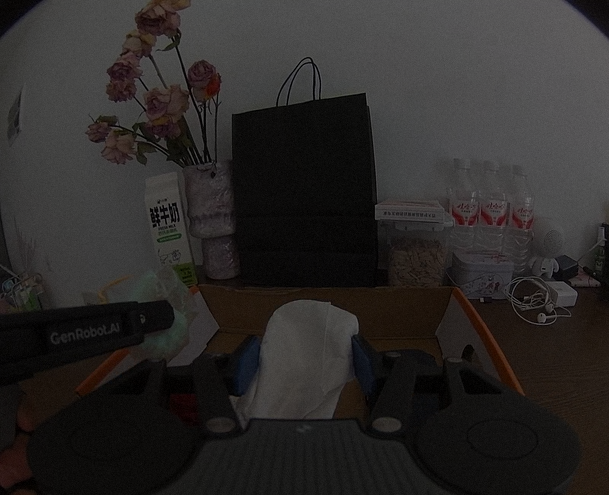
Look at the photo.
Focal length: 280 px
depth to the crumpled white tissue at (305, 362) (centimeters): 12.4
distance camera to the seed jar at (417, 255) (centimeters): 43.0
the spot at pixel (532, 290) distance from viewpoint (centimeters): 38.1
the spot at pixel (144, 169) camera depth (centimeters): 66.6
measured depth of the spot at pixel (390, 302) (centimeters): 31.8
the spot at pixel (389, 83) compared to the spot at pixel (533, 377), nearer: spot at pixel (533, 377)
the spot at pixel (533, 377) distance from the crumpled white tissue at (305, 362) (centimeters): 28.2
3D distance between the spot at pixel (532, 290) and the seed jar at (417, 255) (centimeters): 23.4
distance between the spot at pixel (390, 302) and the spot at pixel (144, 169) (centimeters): 73.0
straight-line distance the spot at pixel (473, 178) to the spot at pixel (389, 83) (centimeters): 24.3
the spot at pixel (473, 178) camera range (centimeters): 43.9
